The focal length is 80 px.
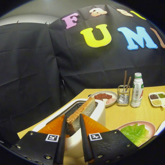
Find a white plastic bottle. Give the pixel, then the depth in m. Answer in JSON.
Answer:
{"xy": [137, 90], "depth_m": 0.289}

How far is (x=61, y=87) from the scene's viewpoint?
38.70 inches

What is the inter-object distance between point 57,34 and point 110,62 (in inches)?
33.57

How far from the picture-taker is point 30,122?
52.7 centimetres

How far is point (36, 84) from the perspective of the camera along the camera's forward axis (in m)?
0.667

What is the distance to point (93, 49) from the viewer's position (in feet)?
2.276

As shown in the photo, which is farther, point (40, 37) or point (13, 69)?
point (40, 37)

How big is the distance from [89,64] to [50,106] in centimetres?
69.7

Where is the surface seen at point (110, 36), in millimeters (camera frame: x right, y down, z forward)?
(296, -518, 563)

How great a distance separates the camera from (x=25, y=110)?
1.704 feet

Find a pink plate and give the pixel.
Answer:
[150,127]

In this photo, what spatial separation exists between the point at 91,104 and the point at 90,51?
0.689 m

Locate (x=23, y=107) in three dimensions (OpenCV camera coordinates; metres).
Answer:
(-0.552, 0.266, 0.508)

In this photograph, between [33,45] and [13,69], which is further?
[33,45]

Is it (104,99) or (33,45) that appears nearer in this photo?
(104,99)

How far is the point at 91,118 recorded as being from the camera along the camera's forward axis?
0.479 feet

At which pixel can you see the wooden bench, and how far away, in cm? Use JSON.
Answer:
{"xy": [130, 114], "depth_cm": 28.6}

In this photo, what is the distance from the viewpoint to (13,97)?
1.442 feet

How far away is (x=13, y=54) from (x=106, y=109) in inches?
37.02

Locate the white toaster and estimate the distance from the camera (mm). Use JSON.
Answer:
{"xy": [98, 112], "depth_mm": 166}

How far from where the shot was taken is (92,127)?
0.288 ft
